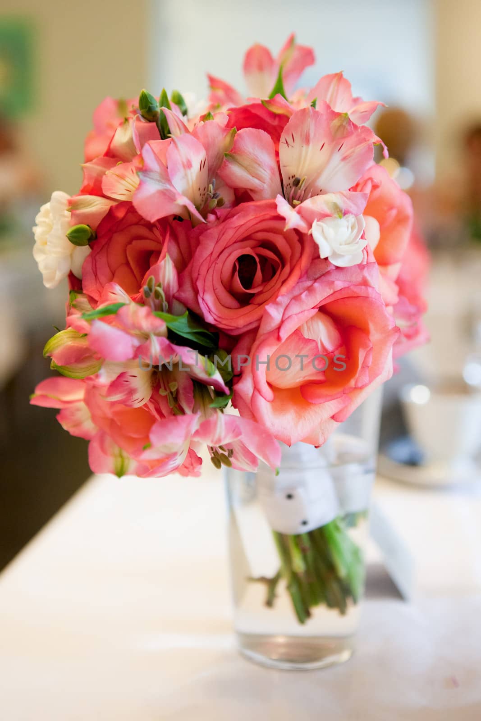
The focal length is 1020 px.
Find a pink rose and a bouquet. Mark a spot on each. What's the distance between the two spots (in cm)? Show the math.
Pink rose: at (315, 354), depth ≈ 52.9 cm
Bouquet: at (230, 286), depth ≈ 53.8 cm
Difference across the image ≈ 5.7 cm
Depth difference = 53.8 − 52.9 = 0.9 cm
Straight-line distance = √(difference across the image² + depth difference²) = √(5.7² + 0.9²) = 5.8 cm
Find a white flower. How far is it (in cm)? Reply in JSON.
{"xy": [56, 242], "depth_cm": 56.9}
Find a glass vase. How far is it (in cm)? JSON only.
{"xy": [304, 547], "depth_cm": 64.2}
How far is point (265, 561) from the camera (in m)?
0.65
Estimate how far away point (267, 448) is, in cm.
53.0
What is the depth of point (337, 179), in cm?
54.6
